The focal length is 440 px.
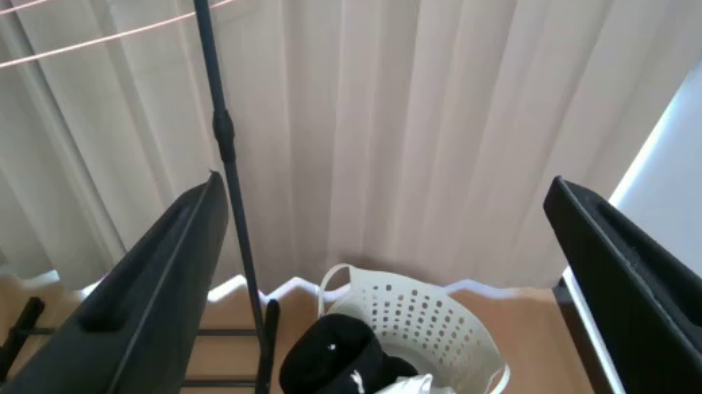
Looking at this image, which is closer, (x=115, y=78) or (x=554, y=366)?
(x=115, y=78)

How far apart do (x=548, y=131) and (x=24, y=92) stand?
1.22 meters

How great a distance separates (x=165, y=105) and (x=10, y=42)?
0.967 ft

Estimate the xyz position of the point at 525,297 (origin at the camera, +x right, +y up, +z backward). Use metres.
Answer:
(0.614, -0.354, -1.518)

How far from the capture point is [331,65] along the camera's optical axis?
92.0 centimetres

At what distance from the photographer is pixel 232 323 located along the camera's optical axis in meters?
1.36

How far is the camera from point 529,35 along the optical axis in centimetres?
88.8

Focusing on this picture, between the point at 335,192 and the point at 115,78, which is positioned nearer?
the point at 115,78

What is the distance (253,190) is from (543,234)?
861 mm

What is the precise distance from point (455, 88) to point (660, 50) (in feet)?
1.41

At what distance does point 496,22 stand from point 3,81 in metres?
1.06

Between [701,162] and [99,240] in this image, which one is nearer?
[701,162]

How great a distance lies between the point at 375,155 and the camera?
1.10 meters

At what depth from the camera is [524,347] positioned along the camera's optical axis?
1.37 meters

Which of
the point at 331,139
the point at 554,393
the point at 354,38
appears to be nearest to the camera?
the point at 354,38

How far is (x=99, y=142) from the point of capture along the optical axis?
104.3 centimetres

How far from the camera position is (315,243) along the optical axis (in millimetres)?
1309

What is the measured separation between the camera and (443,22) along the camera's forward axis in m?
0.86

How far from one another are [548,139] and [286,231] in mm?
738

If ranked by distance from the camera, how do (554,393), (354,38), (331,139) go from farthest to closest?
(554,393) → (331,139) → (354,38)

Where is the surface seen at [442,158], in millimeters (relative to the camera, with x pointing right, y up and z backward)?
(227, 95, -1096)

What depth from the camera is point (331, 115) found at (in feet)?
3.28

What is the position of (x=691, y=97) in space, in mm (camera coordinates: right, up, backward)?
(755, 220, -961)
